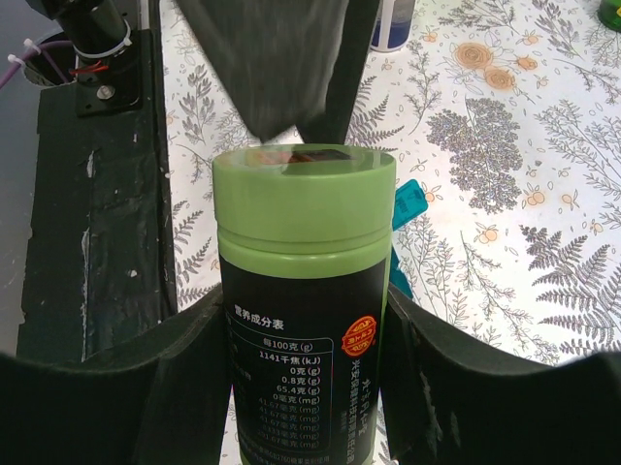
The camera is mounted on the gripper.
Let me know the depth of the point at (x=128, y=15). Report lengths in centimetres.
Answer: 45.9 cm
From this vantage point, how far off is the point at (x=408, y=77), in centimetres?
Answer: 39.8 cm
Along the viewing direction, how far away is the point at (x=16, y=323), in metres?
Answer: 0.313 m
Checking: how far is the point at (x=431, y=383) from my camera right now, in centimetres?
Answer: 7.7 cm
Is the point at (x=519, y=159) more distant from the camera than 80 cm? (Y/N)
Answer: N
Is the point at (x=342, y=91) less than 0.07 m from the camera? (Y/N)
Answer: N
